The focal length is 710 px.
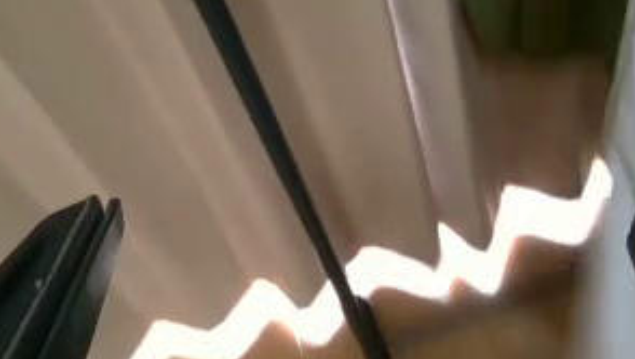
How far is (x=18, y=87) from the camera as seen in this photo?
80.7 centimetres

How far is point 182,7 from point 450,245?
0.592 m

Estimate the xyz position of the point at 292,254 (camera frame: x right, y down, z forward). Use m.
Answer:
(-0.039, 0.116, 1.078)

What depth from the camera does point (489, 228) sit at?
1106mm

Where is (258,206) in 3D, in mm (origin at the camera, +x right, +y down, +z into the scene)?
(-86, 40, 1003)

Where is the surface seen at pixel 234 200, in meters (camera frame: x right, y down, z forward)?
(-0.120, 0.030, 1.002)

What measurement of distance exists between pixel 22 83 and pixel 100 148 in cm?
12.7

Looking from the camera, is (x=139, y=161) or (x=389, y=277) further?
(x=389, y=277)

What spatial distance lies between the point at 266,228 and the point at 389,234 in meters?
0.200

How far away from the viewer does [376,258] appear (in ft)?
3.751

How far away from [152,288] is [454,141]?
20.44 inches

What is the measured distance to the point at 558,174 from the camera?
106.1 centimetres

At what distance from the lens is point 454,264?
1.161 m

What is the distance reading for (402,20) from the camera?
0.828 metres

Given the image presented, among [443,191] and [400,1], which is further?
[443,191]

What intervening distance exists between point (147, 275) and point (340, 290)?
1.123ft

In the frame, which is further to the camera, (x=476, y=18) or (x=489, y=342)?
(x=489, y=342)

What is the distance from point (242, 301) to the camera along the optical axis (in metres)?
1.176

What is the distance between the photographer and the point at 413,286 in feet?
3.876

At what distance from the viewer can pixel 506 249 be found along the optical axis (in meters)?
1.149

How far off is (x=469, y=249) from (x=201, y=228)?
17.10 inches
